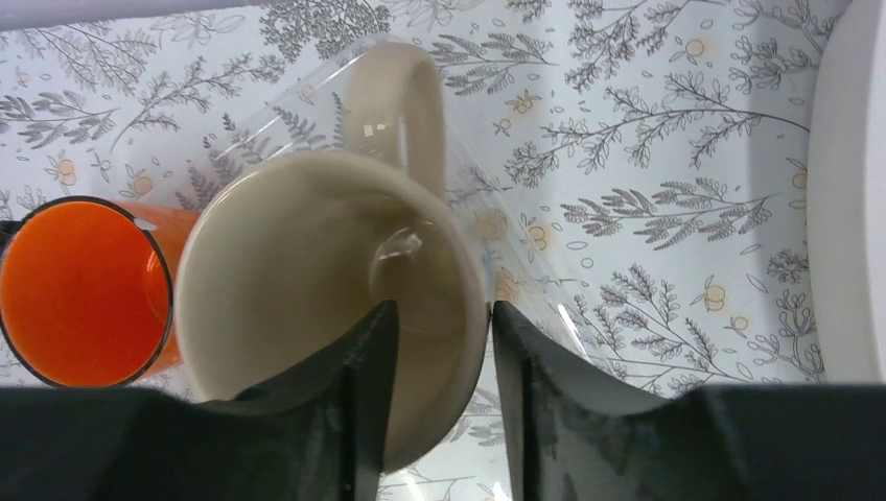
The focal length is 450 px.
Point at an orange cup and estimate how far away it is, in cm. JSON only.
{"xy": [90, 256], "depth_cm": 23.1}
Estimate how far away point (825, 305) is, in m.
0.21
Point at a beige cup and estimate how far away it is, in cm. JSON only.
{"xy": [330, 235], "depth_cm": 17.1}
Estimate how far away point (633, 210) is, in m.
0.25
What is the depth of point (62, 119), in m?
0.30
